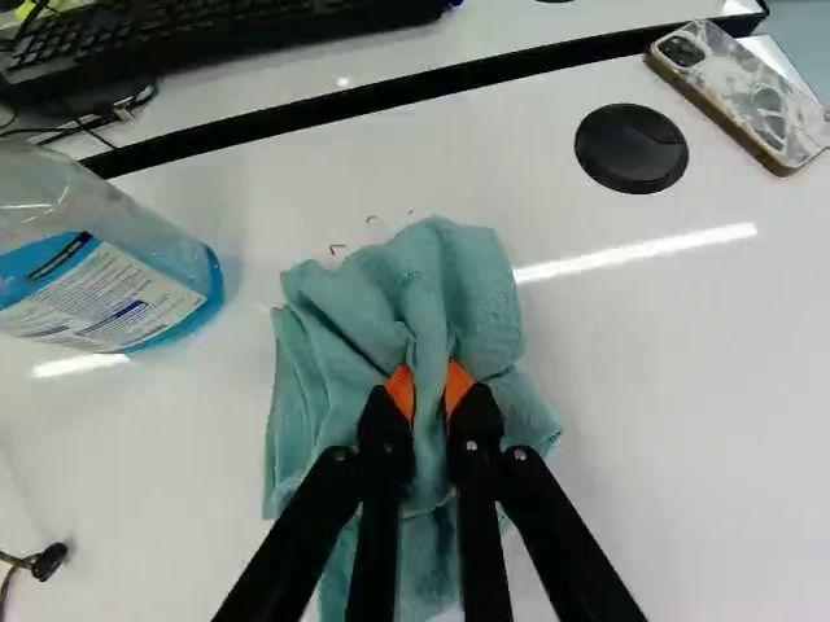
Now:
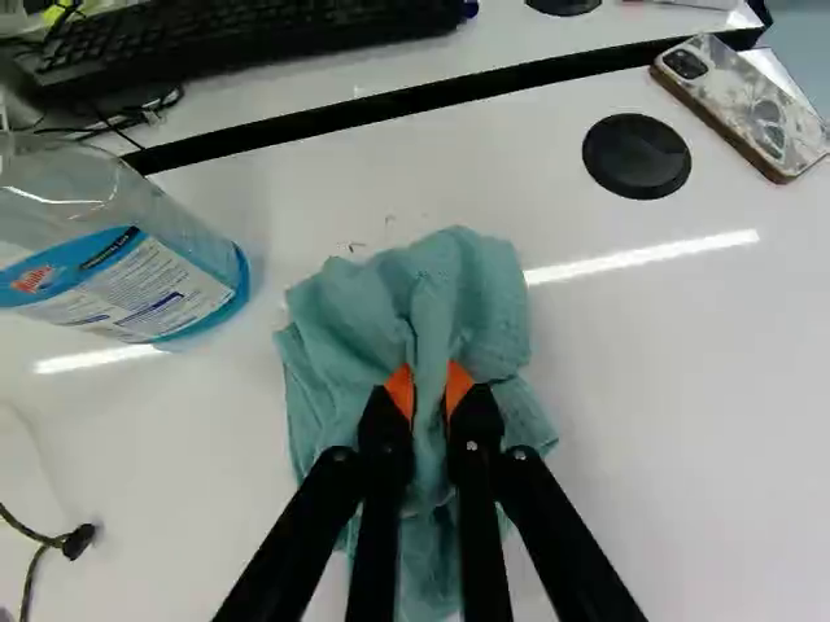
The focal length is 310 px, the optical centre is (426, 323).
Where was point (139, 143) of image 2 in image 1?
[111, 142]
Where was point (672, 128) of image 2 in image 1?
[668, 119]
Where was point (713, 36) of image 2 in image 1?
[710, 22]
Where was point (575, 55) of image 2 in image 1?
[566, 43]
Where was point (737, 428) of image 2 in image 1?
[738, 435]
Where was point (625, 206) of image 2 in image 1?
[619, 201]
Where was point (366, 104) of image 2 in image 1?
[347, 97]
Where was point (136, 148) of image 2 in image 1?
[109, 148]
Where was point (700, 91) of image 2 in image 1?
[697, 79]
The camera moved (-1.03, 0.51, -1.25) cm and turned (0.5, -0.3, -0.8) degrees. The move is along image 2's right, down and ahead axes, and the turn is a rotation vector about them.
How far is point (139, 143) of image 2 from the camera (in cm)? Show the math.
Same point in image 1: (111, 142)
Lens distortion: too large to triangulate
Estimated depth ≈ 29.7 cm
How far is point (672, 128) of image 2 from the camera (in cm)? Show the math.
Same point in image 1: (668, 119)
Lens distortion: small
With the camera's turn undone = (668, 119) rotated by (-0.5, 0.3, 0.8) degrees = (672, 125)
Shift in y = 125 − 128 = -3 px, too small to triangulate
Estimated depth ≈ 27.0 cm
